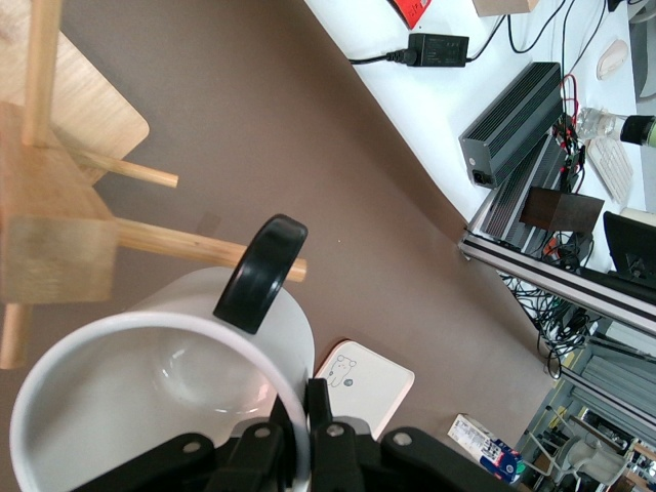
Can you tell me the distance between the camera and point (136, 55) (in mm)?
386

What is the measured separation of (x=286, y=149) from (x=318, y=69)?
0.110m

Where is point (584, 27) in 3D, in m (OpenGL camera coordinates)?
(0.549, 0.484, -0.854)

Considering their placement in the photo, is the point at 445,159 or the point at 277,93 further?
the point at 445,159

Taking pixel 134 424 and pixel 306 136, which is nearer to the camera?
pixel 134 424

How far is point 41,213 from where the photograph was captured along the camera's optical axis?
137 mm

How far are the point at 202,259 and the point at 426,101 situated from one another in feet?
1.832

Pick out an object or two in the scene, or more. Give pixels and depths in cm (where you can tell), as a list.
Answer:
- cup wall [123,338]
- black handle [261,273]: 13.9 cm
- rack peg [196,246]: 19.7 cm

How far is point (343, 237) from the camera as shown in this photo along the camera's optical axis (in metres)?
0.642

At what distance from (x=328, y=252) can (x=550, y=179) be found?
566 millimetres

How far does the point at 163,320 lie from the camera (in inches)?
4.88

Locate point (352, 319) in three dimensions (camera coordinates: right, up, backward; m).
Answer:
(0.038, -0.126, -0.725)

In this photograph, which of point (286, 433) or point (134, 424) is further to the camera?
point (134, 424)

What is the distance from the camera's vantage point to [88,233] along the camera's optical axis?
0.478 feet

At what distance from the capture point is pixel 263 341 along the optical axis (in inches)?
5.39

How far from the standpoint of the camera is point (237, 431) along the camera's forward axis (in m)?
0.128

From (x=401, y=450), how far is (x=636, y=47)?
4.432 ft

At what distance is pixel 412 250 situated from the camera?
766mm
